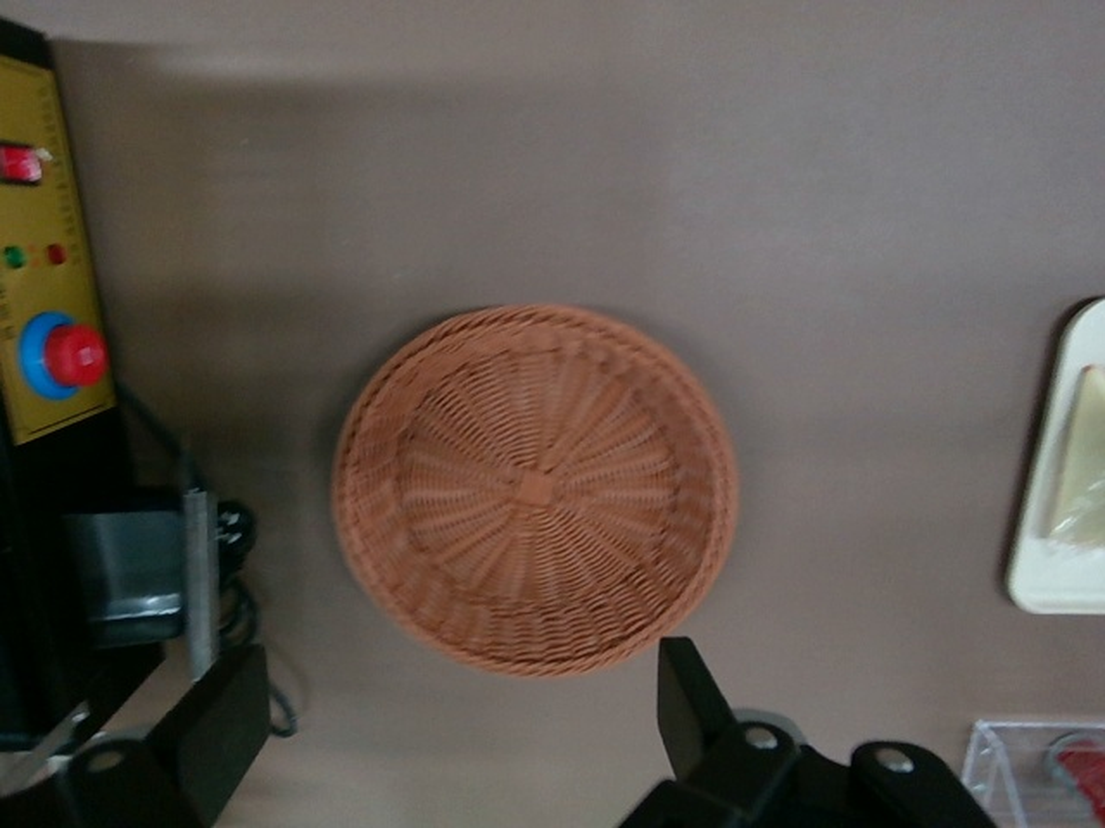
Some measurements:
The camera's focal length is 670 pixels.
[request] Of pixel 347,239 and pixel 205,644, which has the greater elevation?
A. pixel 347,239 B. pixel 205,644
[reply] B. pixel 205,644
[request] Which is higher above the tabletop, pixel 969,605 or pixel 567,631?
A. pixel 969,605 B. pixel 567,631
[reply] B. pixel 567,631
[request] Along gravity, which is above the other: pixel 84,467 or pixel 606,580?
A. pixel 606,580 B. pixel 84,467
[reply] B. pixel 84,467
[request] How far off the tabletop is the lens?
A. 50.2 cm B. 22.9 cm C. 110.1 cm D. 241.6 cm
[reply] A. 50.2 cm
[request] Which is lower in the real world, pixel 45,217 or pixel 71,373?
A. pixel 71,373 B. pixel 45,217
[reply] B. pixel 45,217
